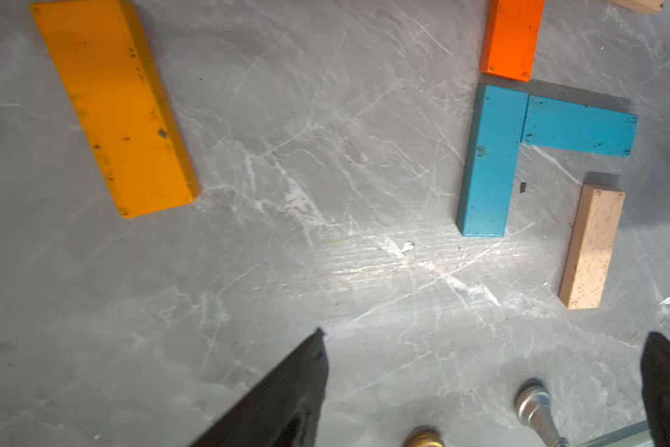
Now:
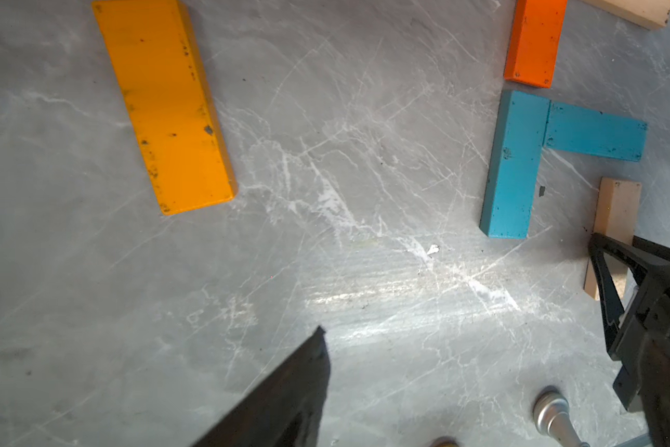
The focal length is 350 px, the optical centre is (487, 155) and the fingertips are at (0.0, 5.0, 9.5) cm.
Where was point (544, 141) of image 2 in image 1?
[523, 137]
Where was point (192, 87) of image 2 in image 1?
[141, 90]
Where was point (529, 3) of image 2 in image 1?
out of view
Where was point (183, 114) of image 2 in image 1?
[134, 118]
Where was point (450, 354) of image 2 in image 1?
[428, 348]
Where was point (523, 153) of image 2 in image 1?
[499, 150]
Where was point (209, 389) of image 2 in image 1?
[186, 380]
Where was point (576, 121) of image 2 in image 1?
[557, 116]
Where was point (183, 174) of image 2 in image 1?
[140, 178]
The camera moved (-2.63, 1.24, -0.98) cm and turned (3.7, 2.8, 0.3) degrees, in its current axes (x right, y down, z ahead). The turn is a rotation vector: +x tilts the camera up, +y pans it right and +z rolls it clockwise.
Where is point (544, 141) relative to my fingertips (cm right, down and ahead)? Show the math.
Same point in image 1: (523, 137)
Lens distortion: small
Without the rotation = (523, 137) rotated by (-3.7, -2.8, -0.3) degrees = (506, 160)
Disparity in x = 506 - 544 = -38 px
Pixels from centre = 506 - 487 = 19 px
Depth = (focal length × move right - pixels from centre × move ahead) / disparity = (350 × (-2.63) - 19 × (-0.98)) / (-38) = (-920.5 - (-18.62)) / (-38) = -901.88 / (-38) = 23.7 cm
Right of the camera = (x - centre x) × depth / focal length = (544 - 487) × 23.7 / 350 = 3.9 cm
Down from the camera = (y - centre y) × depth / focal length = (141 - 155) × 23.7 / 350 = -0.9 cm
Offset = (right, down, depth) - fingertips = (3.9, -0.9, 23.7) - (0.0, 5.0, 9.5) = (3.9, -5.9, 14.2) cm
If I closed now, would that point be between the fingertips? no
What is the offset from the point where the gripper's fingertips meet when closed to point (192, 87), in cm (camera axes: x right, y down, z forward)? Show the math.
Same point in image 1: (141, 90)
Lens distortion: small
Without the rotation = (141, 90) rotated by (-3.7, -2.8, -0.3) degrees = (109, 112)
Disparity in x = 109 - 192 = -83 px
Pixels from centre = 109 - 487 = -378 px
Depth = (focal length × move right - pixels from centre × move ahead) / disparity = (350 × (-2.63) - (-378) × (-0.98)) / (-83) = (-920.5 - 370.44) / (-83) = -1290.94 / (-83) = 15.6 cm
Right of the camera ≈ -13.2 cm
Down from the camera ≈ -2.8 cm
Offset = (right, down, depth) - fingertips = (-13.2, -2.8, 15.6) - (0.0, 5.0, 9.5) = (-13.2, -7.8, 6.1) cm
If I closed now, would that point be between the fingertips? no
